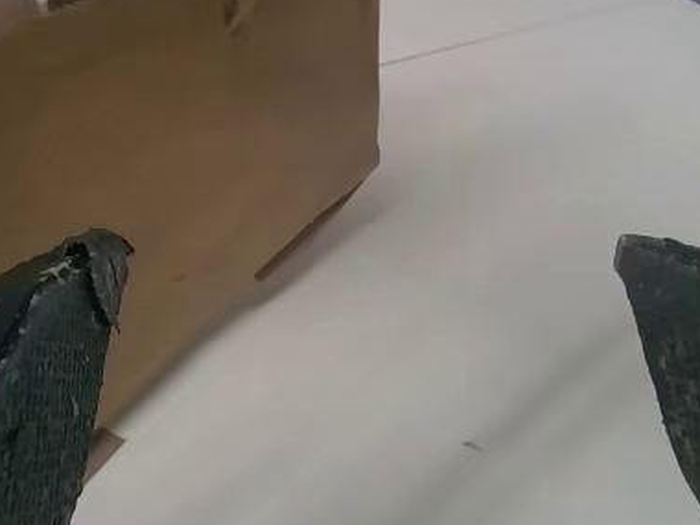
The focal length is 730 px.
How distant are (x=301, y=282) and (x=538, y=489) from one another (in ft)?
0.390

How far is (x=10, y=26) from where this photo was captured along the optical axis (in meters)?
0.145

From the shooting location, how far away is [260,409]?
0.852ft

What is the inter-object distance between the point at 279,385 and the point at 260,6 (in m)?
0.135

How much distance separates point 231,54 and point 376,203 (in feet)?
0.512

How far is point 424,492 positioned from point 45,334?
0.197m

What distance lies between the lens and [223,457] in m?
0.244

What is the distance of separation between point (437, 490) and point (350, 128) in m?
0.135

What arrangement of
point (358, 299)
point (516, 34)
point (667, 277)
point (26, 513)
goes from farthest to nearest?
point (516, 34), point (358, 299), point (667, 277), point (26, 513)

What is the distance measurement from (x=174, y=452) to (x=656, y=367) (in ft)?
0.598

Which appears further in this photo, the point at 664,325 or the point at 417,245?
the point at 417,245

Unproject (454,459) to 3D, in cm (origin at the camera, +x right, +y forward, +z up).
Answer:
(3.6, 26.2, -6.8)

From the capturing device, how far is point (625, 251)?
0.106 meters

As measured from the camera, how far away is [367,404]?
0.271 m

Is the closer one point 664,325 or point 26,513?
point 26,513

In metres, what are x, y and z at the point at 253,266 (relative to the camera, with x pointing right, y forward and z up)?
(-0.036, 0.270, -0.001)

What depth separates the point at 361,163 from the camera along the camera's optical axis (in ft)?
0.991

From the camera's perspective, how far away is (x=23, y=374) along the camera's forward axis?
0.228ft

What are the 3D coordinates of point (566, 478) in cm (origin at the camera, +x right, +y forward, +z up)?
(7.6, 26.6, -7.5)

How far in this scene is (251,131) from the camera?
230mm

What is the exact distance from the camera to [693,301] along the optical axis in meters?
0.087

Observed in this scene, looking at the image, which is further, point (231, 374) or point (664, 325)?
point (231, 374)

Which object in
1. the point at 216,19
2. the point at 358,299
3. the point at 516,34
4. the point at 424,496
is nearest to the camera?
the point at 216,19
